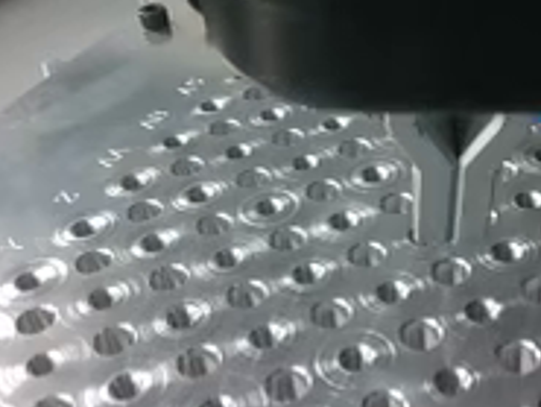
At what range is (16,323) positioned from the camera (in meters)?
0.197

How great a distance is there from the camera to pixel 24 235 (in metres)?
0.224

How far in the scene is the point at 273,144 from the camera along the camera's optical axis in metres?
0.244

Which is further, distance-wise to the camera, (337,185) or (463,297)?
(337,185)

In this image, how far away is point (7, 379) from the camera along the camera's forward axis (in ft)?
0.601

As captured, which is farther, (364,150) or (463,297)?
(364,150)

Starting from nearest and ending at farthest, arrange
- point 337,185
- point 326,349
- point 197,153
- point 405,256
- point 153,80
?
1. point 326,349
2. point 405,256
3. point 337,185
4. point 197,153
5. point 153,80

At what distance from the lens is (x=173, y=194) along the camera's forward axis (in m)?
0.229

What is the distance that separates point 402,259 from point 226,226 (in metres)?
0.045

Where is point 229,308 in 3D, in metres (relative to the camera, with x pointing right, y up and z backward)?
(-0.008, -0.022, -0.191)

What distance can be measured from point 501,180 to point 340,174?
41 mm

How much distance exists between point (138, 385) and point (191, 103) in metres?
0.112

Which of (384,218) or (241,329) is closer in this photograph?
(241,329)

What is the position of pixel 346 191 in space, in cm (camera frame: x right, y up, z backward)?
(1.9, 0.3, -22.2)

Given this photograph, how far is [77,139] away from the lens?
0.260 m

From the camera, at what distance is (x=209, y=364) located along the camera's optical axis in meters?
0.178

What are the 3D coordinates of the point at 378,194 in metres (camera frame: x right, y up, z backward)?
(0.027, 0.002, -0.218)

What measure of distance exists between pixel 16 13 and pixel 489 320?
206.0 centimetres

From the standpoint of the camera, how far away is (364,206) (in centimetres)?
21.6

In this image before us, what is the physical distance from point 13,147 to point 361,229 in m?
0.108

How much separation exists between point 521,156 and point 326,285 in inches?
2.64

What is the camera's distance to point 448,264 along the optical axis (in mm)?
194

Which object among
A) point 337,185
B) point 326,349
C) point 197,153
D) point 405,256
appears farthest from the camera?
point 197,153
